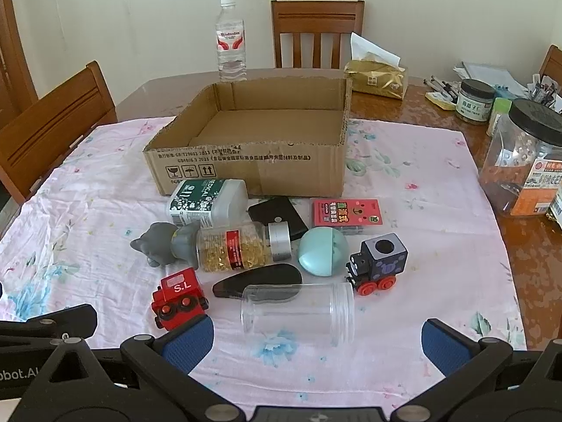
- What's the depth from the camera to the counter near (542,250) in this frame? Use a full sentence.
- The camera sees the counter near (542,250) at a depth of 345 mm.
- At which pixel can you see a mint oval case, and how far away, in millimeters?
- (323,257), 312 mm
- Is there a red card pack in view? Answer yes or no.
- yes
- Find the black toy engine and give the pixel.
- (377,266)
